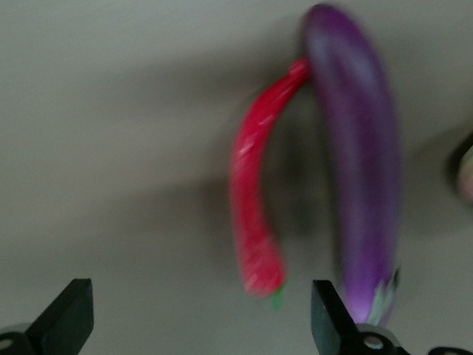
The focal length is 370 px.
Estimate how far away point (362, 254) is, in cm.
23.8
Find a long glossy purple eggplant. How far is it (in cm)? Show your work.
Location: (354, 96)
Edges: (334, 166), (399, 155)
Apparent size = √((399 - 334)² + (166 - 155)²) = 66 px
Physical size ≈ 3.9 cm
Distance = focal length · physical size / apparent size = 370 · 3.9 / 66 = 21.9 cm
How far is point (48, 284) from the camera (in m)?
0.28
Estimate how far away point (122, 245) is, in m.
0.27
